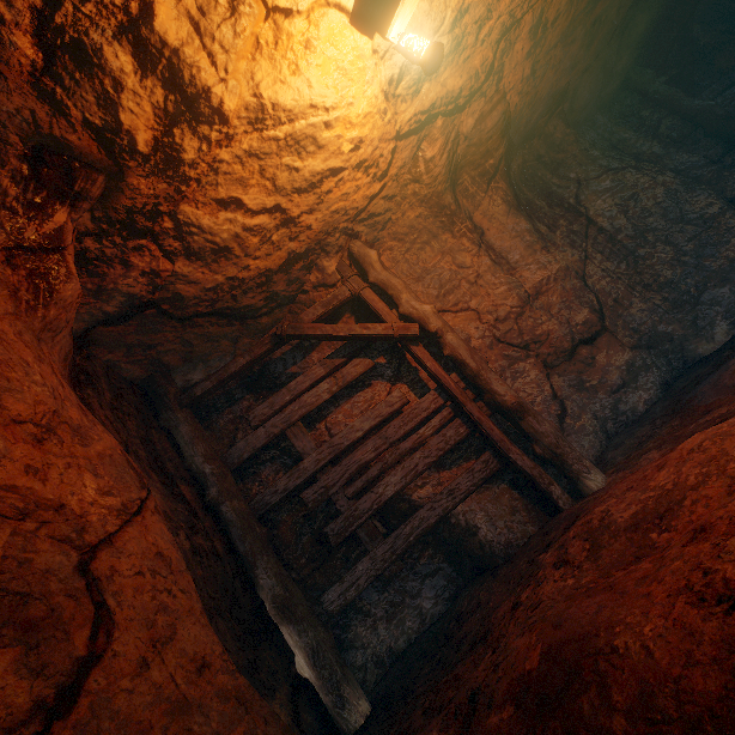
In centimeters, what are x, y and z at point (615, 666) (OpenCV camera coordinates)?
(100, 120, 158)

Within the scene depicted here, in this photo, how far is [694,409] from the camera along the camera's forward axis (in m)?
4.36

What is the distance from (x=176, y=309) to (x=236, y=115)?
2.27 meters

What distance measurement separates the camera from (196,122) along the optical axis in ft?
10.2

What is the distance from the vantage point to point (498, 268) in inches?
238

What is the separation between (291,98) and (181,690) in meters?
4.41

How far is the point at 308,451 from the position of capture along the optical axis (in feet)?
16.2

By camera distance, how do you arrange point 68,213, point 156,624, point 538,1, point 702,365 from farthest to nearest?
point 702,365 → point 538,1 → point 68,213 → point 156,624

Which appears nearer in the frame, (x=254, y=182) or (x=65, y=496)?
(x=65, y=496)

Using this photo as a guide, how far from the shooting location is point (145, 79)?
2.72 metres

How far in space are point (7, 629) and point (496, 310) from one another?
5.96 meters

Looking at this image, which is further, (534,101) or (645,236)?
(645,236)

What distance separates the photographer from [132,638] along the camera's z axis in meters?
1.99

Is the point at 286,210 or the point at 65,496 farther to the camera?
the point at 286,210

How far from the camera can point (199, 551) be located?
3.82m

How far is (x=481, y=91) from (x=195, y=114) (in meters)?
3.95

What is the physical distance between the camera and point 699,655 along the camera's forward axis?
4.43ft

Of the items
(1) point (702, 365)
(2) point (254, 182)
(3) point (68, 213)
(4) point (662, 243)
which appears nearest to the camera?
(3) point (68, 213)

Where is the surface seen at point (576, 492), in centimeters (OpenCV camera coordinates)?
(255, 153, 475)

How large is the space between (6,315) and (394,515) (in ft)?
14.0

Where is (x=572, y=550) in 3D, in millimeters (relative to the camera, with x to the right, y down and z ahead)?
(1575, 1401, 2990)

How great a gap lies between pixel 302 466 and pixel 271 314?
238 cm

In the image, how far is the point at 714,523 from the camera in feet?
6.36
